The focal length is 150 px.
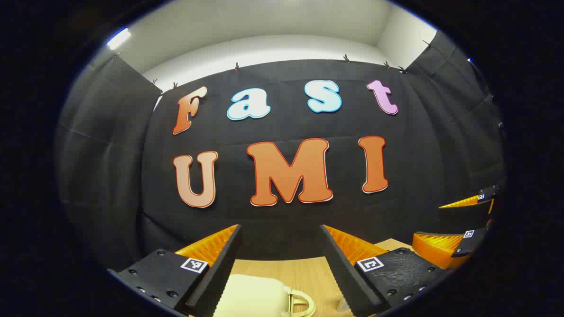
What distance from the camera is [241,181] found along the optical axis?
2.095ft

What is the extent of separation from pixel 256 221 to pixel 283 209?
0.474ft

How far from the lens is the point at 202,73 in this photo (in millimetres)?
875

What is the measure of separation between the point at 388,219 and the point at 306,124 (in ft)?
2.446

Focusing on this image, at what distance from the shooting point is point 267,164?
644 millimetres

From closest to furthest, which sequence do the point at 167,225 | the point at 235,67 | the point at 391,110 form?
the point at 167,225
the point at 391,110
the point at 235,67

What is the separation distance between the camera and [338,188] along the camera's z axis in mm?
645

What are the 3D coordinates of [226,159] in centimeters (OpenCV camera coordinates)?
(-24.7, 0.4, 64.2)

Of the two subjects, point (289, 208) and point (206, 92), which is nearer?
point (289, 208)

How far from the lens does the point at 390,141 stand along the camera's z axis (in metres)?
0.668

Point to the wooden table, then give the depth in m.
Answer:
(309,271), 0.494 m

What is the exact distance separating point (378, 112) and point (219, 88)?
944 millimetres

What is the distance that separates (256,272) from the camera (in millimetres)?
519

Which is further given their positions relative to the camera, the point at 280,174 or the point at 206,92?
the point at 206,92

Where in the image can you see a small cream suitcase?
(254, 300)

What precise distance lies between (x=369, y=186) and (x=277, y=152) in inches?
19.15

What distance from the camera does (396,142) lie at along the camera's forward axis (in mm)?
669

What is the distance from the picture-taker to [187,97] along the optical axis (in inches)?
30.89

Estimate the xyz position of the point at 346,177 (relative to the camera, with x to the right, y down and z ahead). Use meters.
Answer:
(0.301, 0.099, 0.649)
